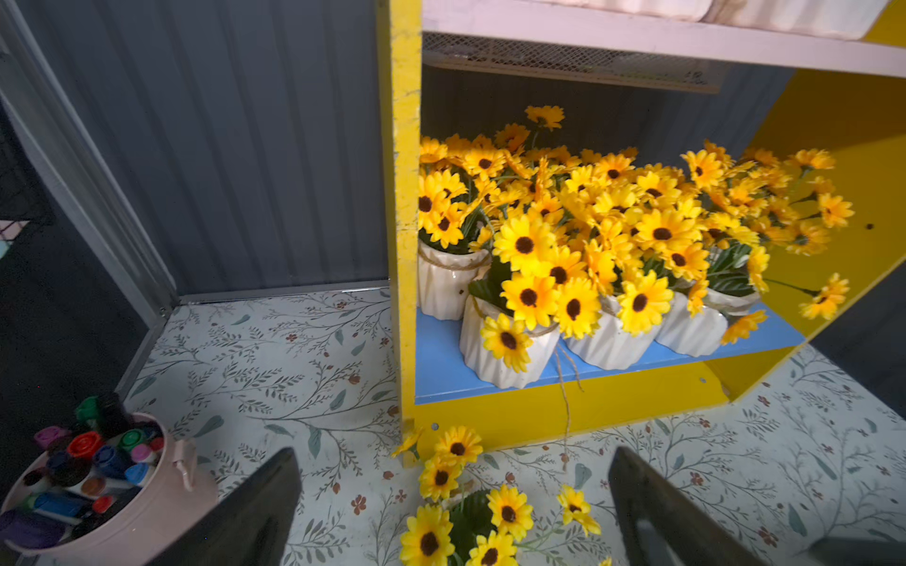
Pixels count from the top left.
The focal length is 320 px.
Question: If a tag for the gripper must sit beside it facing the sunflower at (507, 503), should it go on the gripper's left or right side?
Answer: right

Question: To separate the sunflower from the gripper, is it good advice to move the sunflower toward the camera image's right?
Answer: yes

